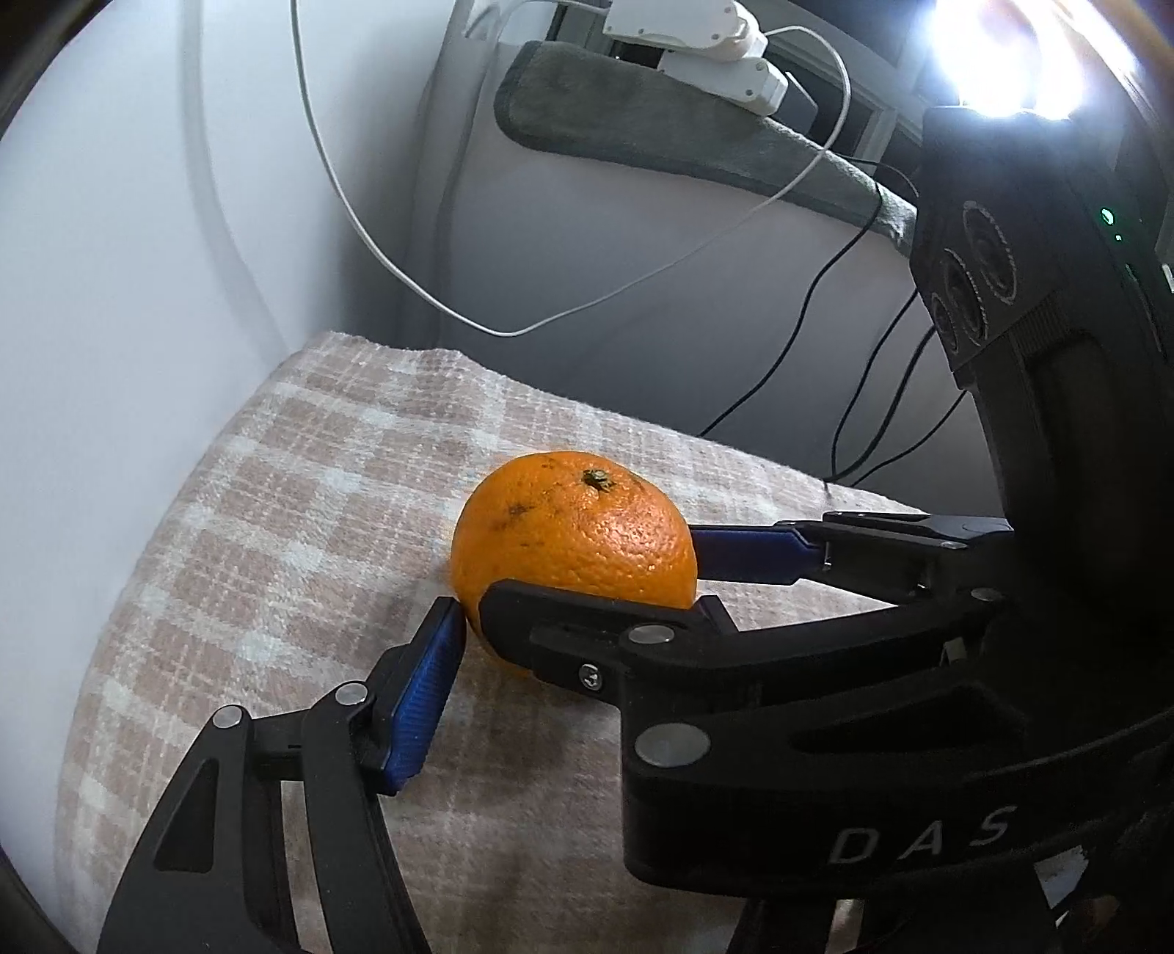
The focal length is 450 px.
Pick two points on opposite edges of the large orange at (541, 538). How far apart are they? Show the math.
Physical span ~ 6.4 cm
Edge pixels: (452, 548), (685, 522)
Span in pixels = sqrt((685 - 452)**2 + (548 - 522)**2) = 234 px
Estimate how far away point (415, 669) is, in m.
0.082
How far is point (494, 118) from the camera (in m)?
0.232
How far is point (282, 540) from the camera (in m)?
0.136
